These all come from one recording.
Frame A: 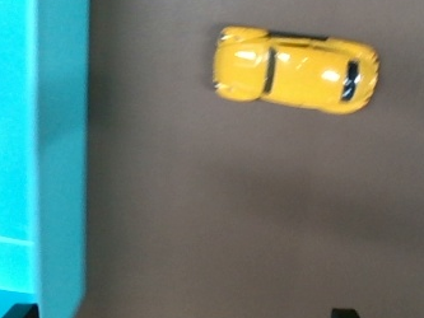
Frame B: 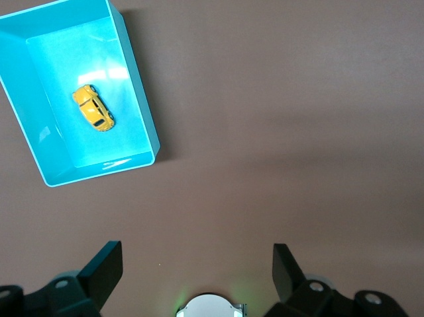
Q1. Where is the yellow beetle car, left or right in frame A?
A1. Right.

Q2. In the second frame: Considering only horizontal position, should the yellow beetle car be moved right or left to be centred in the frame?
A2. Right.

